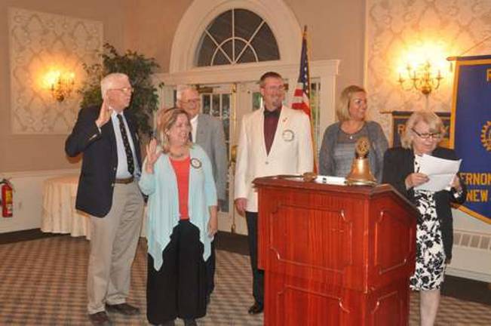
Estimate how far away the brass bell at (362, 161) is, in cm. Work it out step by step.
Endpoints: (361, 137), (361, 184)
Actual size ≈ 19.3 cm
Size in the image = 184 − 137 = 47 px
Focal length ≈ 570 px
Distance from the camera = focal length × actual size ÷ size in the image = 570 × 19.3 ÷ 47 = 234.1 cm
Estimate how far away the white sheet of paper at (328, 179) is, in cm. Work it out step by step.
Endpoints: (315, 179), (345, 182)
Actual size ≈ 12.5 cm
Size in the image = √((345 − 315)² + (182 − 179)²) = 30 px
Distance from the camera = focal length × actual size ÷ size in the image = 570 × 12.5 ÷ 30 = 237.5 cm
